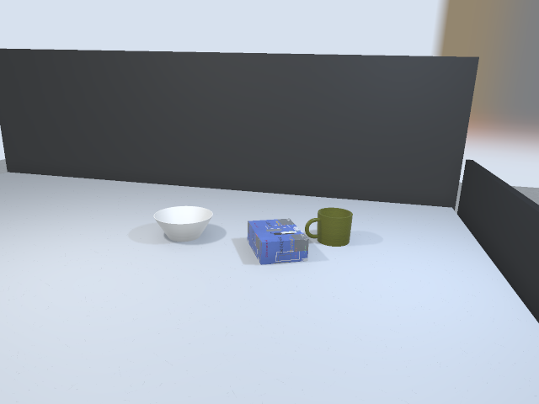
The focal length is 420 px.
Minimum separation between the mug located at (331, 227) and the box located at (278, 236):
0.9 inches
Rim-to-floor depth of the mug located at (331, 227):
2.7 inches
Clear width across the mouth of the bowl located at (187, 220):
5.5 inches
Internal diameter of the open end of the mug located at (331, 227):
3.1 inches
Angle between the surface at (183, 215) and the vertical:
30°
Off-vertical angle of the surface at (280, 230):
90°
